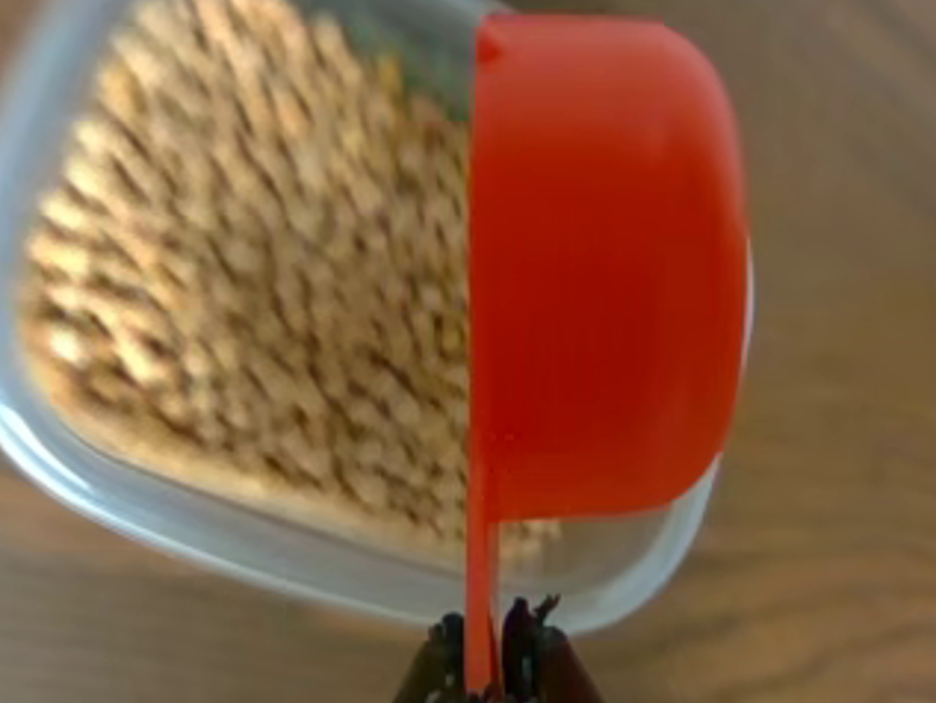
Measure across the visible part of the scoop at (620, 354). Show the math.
Actual size ≈ 2.8 cm
Opposite edges: (471, 353), (742, 356)
Apparent size = √((742 − 471)² + (356 − 353)²) = 271 px
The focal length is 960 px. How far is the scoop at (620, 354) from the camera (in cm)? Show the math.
Distance from the camera = focal length × actual size ÷ apparent size = 960 × 2.8 ÷ 271 = 9.9 cm
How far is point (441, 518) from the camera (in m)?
0.224
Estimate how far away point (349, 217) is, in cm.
20.4
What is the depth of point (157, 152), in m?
0.178
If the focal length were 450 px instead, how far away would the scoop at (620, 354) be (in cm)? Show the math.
Distance from the camera = focal length × actual size ÷ apparent size = 450 × 2.8 ÷ 271 = 4.6 cm
